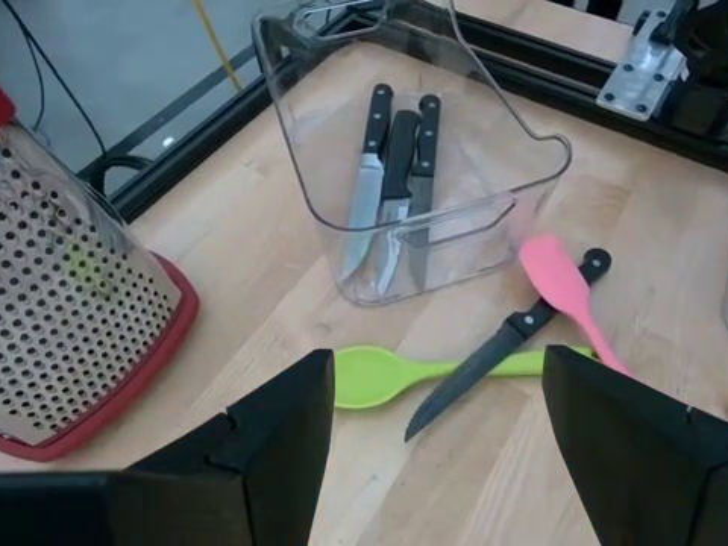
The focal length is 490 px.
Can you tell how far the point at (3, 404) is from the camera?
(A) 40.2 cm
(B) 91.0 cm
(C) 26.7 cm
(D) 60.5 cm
(C)

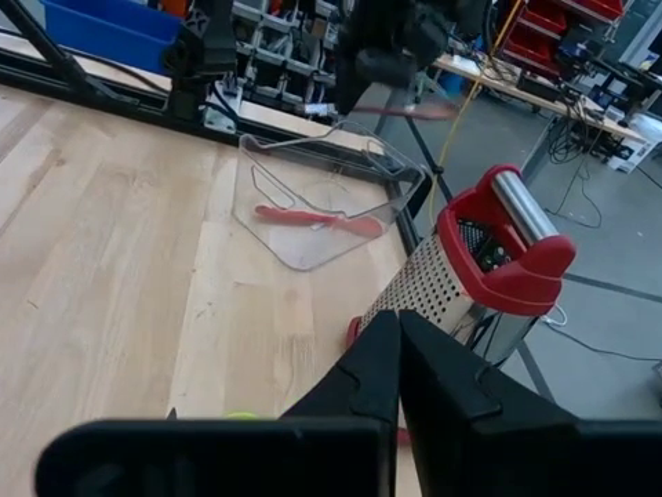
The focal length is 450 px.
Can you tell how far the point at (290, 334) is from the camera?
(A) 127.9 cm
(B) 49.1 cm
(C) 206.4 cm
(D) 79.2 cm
(B)

